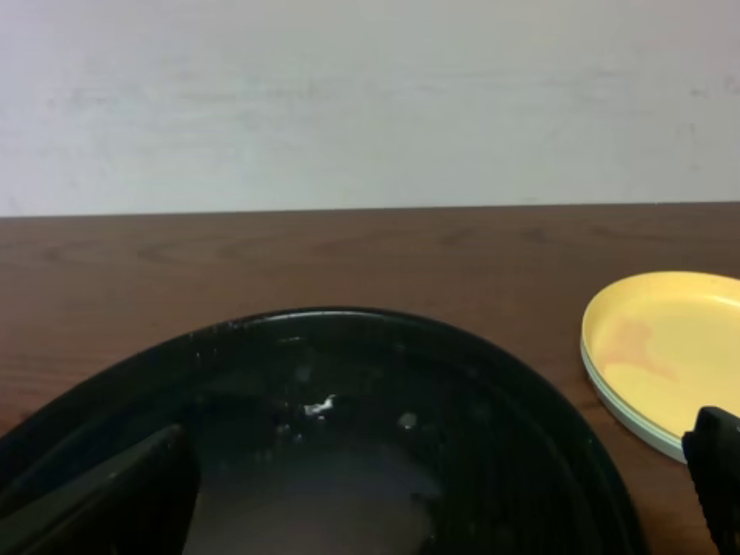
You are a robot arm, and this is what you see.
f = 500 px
The side of the gripper that the yellow plate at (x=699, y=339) is on is the right.
The remaining forward travel before the fingers are even with the yellow plate is 24.2 cm.
